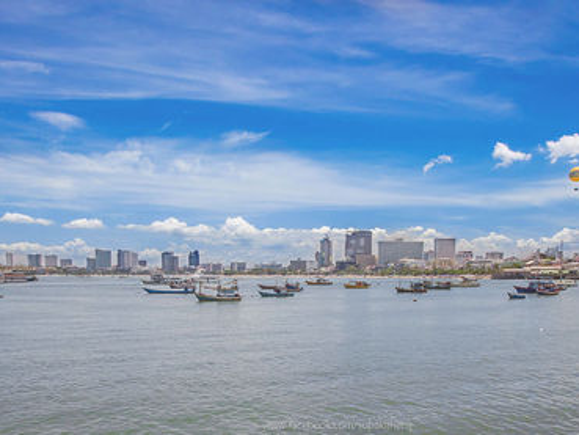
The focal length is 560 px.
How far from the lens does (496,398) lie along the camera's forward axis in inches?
904

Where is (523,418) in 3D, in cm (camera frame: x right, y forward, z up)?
(854, 2005, -733)

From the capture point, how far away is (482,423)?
19.6m

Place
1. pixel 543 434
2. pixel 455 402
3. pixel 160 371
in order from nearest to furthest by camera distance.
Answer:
1. pixel 543 434
2. pixel 455 402
3. pixel 160 371

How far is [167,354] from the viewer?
35.4 metres

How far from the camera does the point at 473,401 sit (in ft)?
73.8

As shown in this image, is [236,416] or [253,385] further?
[253,385]

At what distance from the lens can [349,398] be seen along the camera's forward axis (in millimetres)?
23499

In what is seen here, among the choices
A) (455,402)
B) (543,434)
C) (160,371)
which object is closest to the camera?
(543,434)

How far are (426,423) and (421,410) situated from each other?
1.62 meters

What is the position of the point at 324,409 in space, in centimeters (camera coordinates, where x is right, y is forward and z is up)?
(138, 2190, -754)

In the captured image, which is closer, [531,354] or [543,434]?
[543,434]

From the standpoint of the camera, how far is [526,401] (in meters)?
22.4

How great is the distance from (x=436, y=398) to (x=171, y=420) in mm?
10732

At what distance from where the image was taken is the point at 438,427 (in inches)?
757

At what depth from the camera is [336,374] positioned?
28.5 m

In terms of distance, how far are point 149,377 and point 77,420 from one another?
24.4 feet

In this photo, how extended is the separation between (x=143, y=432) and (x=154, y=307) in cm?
6307

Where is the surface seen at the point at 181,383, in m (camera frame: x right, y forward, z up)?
(-5.08, 26.48, -7.85)

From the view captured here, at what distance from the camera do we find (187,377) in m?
27.9

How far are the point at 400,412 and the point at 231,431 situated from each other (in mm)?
6547

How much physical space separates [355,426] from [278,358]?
47.7 feet
